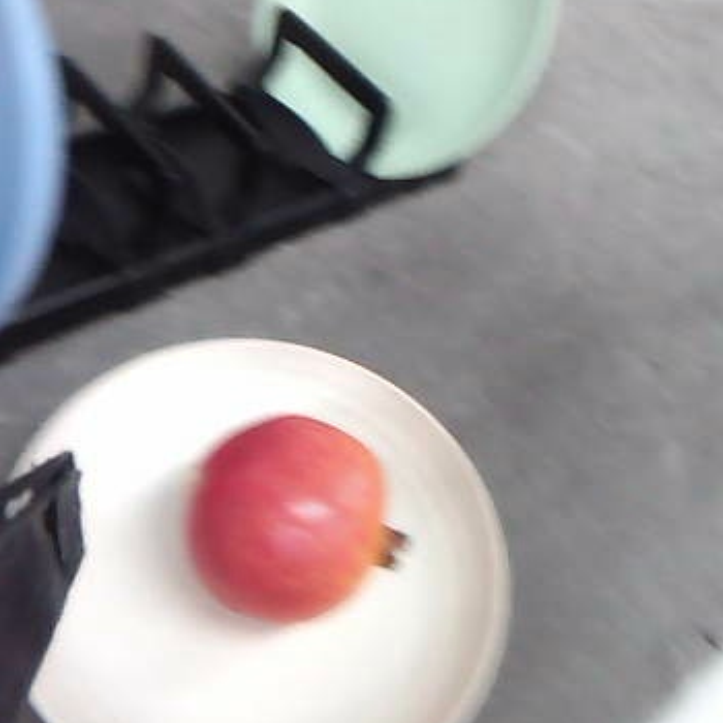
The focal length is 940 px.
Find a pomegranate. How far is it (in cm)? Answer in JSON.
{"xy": [286, 531], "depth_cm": 34.6}
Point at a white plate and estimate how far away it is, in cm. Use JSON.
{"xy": [153, 668], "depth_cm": 36.1}
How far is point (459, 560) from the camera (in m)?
0.415
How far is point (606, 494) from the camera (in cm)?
47.9
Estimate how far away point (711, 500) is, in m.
0.495
